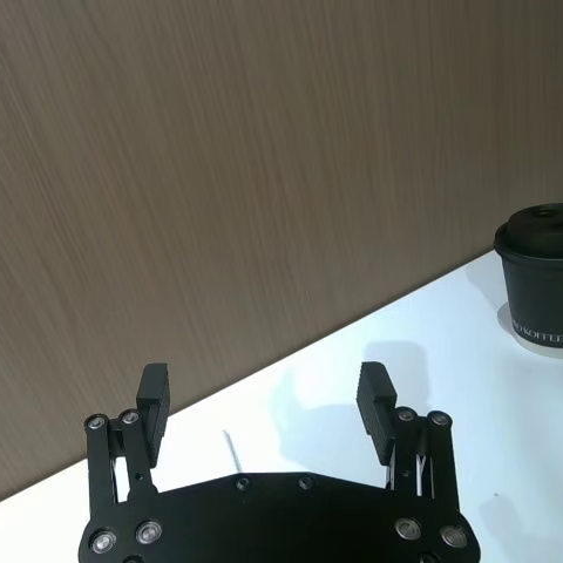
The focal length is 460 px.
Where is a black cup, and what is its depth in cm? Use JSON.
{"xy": [560, 251], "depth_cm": 32.2}
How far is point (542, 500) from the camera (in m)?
0.269
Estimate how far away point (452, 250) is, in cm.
53.3
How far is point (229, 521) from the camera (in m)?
0.120
